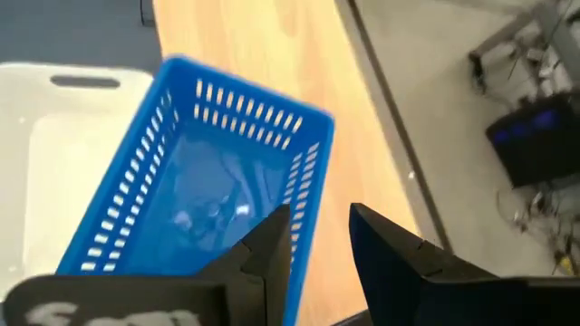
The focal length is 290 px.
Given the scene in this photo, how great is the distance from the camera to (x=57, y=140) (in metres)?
0.317

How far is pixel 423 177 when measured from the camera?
5.649 feet

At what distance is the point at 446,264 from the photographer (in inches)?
2.43

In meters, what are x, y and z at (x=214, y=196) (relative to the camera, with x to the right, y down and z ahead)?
(-0.057, 0.024, 0.213)

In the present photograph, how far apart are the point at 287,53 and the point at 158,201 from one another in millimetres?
182

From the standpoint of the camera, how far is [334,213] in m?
0.248

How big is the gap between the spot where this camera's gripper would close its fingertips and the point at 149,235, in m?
0.136

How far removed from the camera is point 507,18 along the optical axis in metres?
2.876

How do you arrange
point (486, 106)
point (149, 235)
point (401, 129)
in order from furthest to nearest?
point (486, 106) → point (401, 129) → point (149, 235)

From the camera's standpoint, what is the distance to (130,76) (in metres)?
0.366

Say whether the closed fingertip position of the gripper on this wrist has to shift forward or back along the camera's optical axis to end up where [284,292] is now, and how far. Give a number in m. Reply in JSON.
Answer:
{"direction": "back", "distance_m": 0.025}

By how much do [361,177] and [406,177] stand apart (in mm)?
1517

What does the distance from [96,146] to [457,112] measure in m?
2.229

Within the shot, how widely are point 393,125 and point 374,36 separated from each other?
674mm

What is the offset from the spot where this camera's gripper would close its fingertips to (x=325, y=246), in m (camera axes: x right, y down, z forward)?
(0.016, 0.048, 0.126)

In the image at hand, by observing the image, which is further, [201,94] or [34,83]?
[34,83]

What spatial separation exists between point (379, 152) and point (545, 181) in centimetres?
216.4

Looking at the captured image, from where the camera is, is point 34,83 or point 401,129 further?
point 401,129

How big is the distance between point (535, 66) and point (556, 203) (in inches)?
41.19

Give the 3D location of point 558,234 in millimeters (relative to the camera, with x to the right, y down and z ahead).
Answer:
(1823, 484, 1990)

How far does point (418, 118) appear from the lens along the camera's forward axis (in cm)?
187.6

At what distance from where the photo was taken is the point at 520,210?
1.942m

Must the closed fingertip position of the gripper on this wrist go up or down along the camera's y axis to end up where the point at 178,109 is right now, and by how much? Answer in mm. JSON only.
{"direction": "up", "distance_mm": 58}

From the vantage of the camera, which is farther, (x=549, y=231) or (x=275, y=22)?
(x=549, y=231)

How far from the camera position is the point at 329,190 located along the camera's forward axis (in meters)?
0.254

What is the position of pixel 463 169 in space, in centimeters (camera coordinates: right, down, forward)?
(109.7, 3.5, 186.9)

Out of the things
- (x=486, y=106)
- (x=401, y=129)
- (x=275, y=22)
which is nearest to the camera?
(x=275, y=22)
